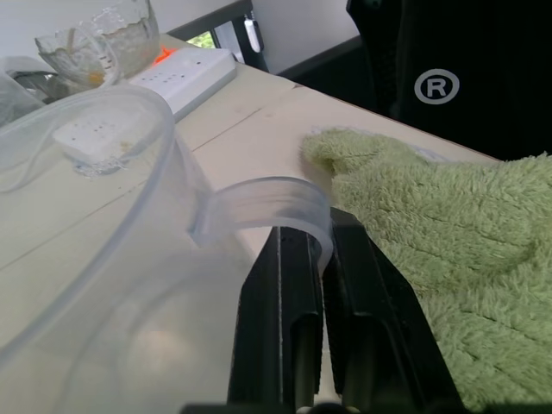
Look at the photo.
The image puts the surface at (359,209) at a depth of 14.2 centimetres.
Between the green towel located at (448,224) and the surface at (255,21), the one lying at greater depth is the surface at (255,21).
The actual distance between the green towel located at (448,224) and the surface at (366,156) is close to 6.6 centimetres.
